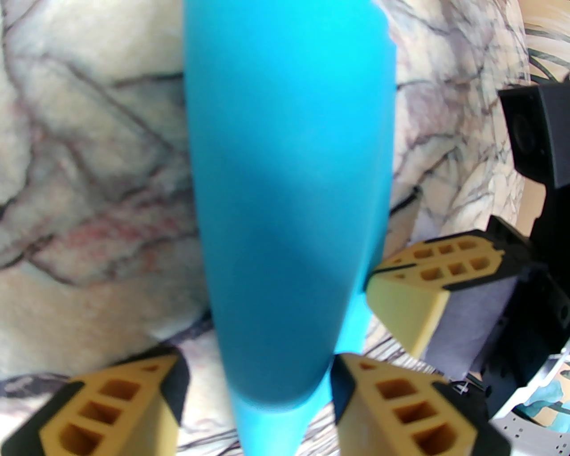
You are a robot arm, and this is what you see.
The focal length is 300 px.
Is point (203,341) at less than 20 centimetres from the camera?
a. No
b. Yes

b

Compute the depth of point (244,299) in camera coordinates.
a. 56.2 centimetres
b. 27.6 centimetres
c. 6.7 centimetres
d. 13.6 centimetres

c

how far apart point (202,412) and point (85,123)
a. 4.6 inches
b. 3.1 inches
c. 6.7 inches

a

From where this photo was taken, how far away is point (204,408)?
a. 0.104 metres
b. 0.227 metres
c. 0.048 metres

a

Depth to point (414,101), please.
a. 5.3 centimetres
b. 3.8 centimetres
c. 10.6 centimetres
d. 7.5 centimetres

c

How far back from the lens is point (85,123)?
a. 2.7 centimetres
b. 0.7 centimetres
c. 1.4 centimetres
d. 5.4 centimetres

d

